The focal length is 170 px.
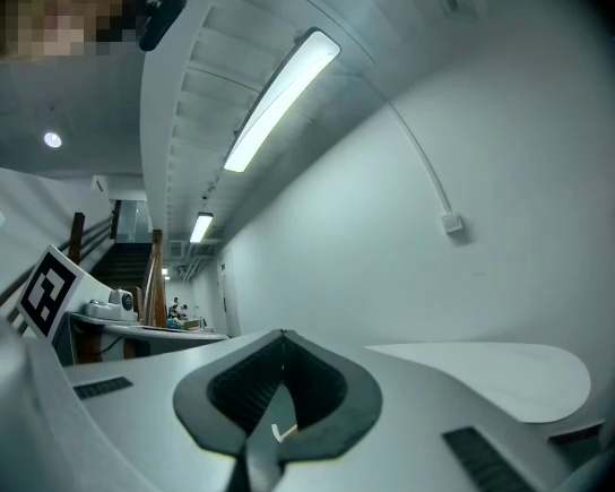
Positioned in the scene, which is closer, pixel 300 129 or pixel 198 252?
pixel 300 129

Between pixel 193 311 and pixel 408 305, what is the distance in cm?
642.0

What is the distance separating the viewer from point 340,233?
1228 millimetres

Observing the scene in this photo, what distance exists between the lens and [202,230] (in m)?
2.344

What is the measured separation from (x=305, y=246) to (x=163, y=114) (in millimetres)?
1481

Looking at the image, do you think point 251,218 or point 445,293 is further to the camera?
point 251,218

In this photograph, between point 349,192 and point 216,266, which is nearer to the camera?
point 349,192

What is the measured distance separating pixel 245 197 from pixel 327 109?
166.8cm

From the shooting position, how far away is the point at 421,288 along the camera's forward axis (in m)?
0.828

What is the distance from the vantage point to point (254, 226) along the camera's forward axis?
7.264 ft

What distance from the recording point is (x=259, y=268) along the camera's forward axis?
83.34 inches

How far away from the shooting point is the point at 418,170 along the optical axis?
828 millimetres

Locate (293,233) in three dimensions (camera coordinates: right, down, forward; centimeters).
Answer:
(-13.4, -12.0, 162.2)

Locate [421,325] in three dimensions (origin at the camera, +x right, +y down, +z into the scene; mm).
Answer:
(630, 424, 806)

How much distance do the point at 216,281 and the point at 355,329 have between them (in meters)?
3.624

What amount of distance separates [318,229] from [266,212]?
2.909 ft

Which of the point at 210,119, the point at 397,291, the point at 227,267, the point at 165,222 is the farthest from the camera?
the point at 227,267

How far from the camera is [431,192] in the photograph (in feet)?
2.590

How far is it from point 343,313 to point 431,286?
2.058ft

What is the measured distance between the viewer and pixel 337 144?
123.0cm

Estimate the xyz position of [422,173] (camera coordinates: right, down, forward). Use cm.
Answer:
(63.1, -39.2, 81.7)

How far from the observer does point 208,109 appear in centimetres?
102.2

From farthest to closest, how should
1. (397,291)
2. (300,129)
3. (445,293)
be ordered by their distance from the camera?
(300,129) → (397,291) → (445,293)
